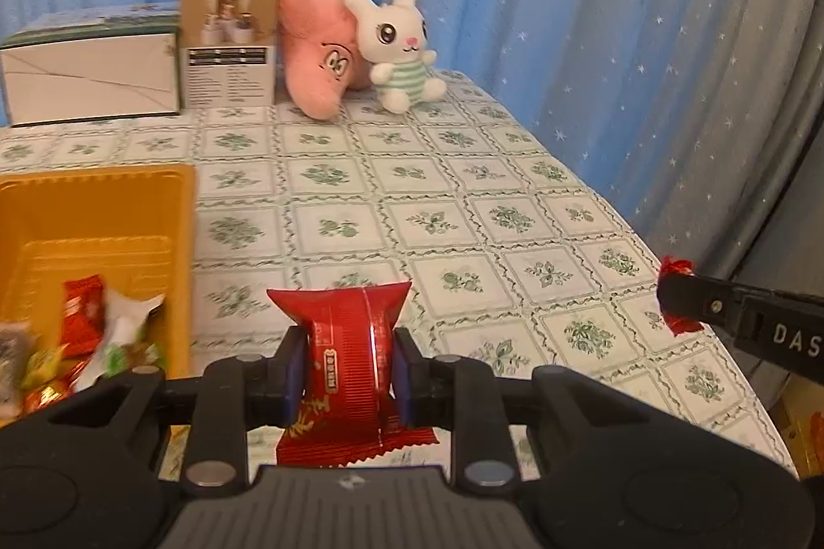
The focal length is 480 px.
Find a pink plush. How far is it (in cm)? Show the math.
Position in the image: (322, 56)
Endpoints: (281, 52), (356, 41)
Span in the image = sqrt((356 - 281)^2 + (52 - 41)^2) = 76 px
True span ≈ 11.0 cm
Depth = focal length * true span / span in the image = 480 * 11.0 / 76 = 69.5 cm
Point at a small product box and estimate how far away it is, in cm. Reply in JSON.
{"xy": [227, 11], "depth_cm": 57.4}
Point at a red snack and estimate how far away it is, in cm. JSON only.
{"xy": [85, 295], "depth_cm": 32.2}
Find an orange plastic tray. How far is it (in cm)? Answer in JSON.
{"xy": [39, 231], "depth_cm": 39.6}
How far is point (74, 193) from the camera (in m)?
0.392
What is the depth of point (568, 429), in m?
0.069
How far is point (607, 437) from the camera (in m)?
0.063
